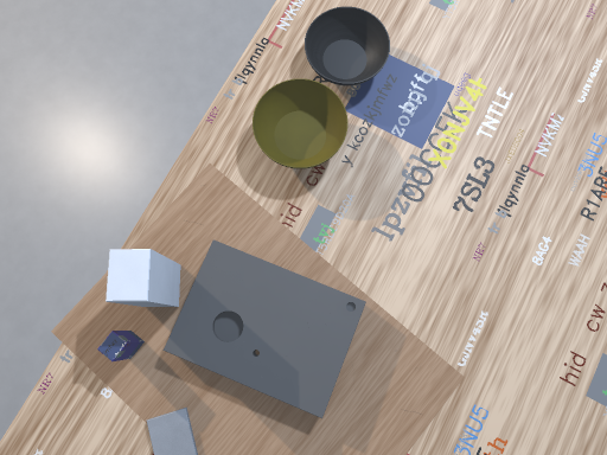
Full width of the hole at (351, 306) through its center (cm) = 1.0cm
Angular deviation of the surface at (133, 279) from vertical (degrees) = 90°
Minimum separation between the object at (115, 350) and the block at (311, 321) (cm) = 2.9cm
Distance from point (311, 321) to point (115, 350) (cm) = 19.4cm
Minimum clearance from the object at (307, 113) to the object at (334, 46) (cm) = 1.2cm
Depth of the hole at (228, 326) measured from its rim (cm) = 1.0cm
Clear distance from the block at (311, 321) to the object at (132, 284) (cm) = 1.0cm
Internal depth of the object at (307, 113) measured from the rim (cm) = 3.5cm
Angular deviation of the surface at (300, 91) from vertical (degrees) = 31°
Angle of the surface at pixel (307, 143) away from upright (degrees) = 90°
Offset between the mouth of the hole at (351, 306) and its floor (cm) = 0.4cm
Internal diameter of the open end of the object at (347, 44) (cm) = 9.7cm
